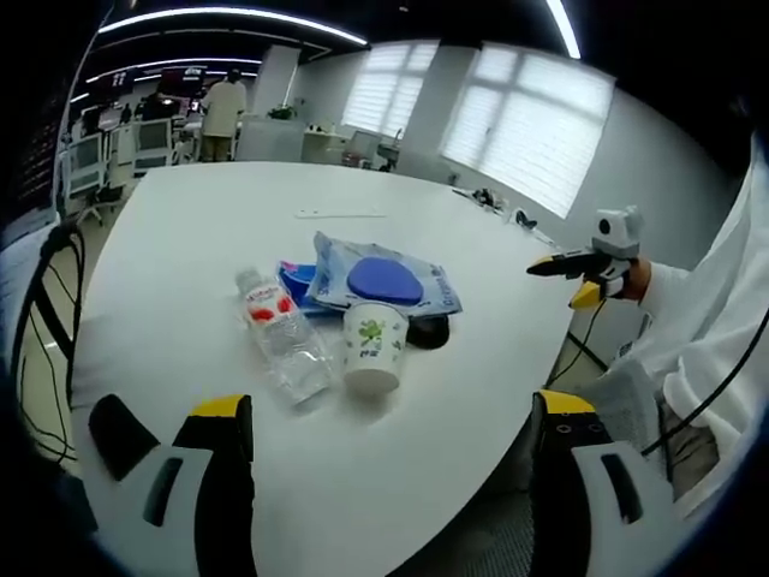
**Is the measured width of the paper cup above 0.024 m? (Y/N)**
Y.

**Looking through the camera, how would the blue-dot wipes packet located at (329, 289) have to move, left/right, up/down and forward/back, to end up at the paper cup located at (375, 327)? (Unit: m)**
0.060 m right, 0.037 m down, 0.058 m back.

